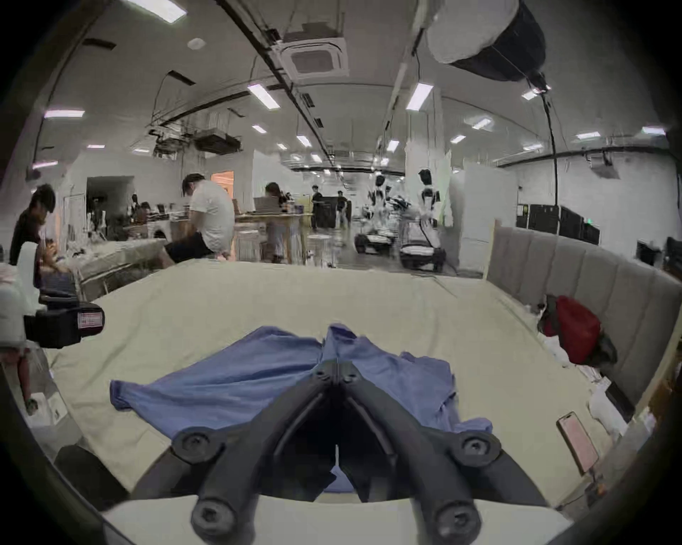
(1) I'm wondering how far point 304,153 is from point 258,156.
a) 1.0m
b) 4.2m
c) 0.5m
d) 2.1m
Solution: d
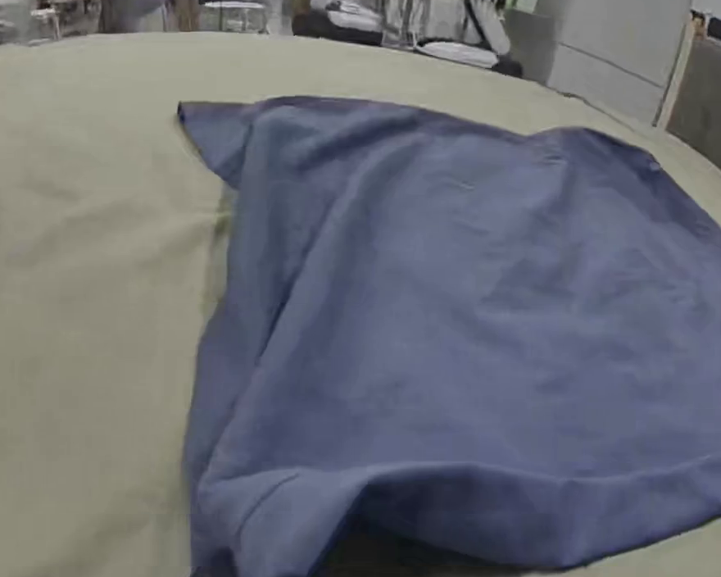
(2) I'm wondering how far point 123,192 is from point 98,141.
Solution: 0.1m.
